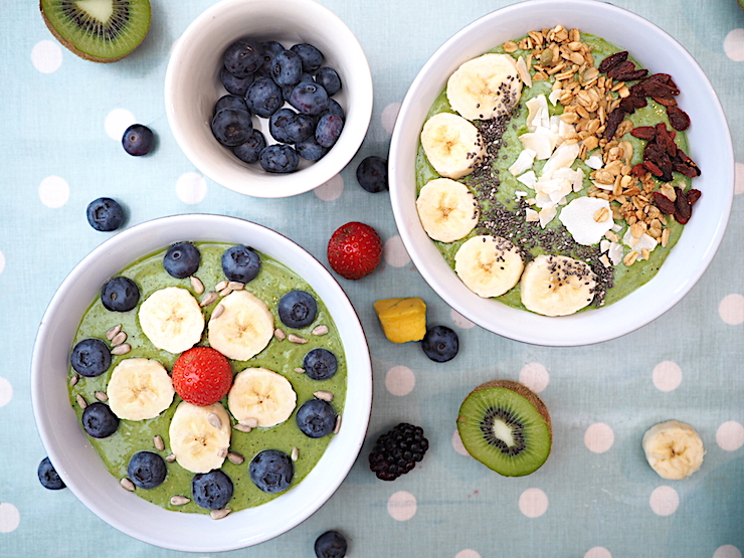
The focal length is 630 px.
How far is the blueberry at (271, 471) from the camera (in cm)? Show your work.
Edge pixels: (249, 471), (293, 471)
Real size ≈ 2.1 cm
Size in the image = 293 − 249 = 44 px
Distance = focal length × real size ÷ size in the image = 630 × 2.1 ÷ 44 = 30.1 cm
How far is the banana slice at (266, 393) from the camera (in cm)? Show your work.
Edge pixels: (228, 397), (296, 397)
Real size ≈ 3.2 cm
Size in the image = 296 − 228 = 68 px
Distance = focal length × real size ÷ size in the image = 630 × 3.2 ÷ 68 = 29.6 cm
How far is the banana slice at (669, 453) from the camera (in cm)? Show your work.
Edge pixels: (643, 450), (704, 450)
Real size ≈ 3.2 cm
Size in the image = 704 − 643 = 61 px
Distance = focal length × real size ÷ size in the image = 630 × 3.2 ÷ 61 = 33.0 cm
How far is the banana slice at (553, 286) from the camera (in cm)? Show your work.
Edge pixels: (520, 285), (596, 285)
Real size ≈ 3.5 cm
Size in the image = 596 − 520 = 76 px
Distance = focal length × real size ÷ size in the image = 630 × 3.5 ÷ 76 = 29.0 cm
